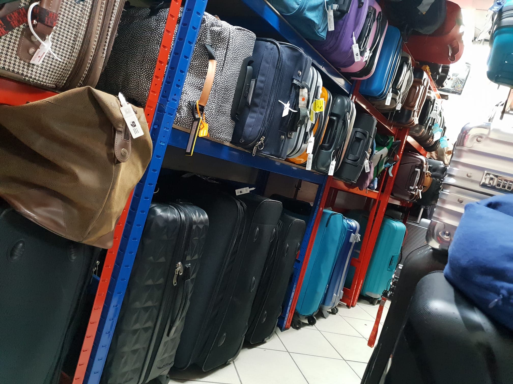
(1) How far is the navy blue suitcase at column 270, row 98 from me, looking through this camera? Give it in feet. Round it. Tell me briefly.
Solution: The navy blue suitcase at column 270, row 98 sits about 4 feet away.
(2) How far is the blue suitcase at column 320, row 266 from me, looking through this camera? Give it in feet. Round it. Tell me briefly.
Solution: The blue suitcase at column 320, row 266 sits about 7 feet away.
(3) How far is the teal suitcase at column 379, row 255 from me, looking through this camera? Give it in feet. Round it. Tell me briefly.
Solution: The teal suitcase at column 379, row 255 sits about 10 feet away.
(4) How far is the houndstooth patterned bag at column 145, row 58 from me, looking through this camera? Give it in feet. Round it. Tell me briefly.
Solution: The houndstooth patterned bag at column 145, row 58 sits about 4 feet away.
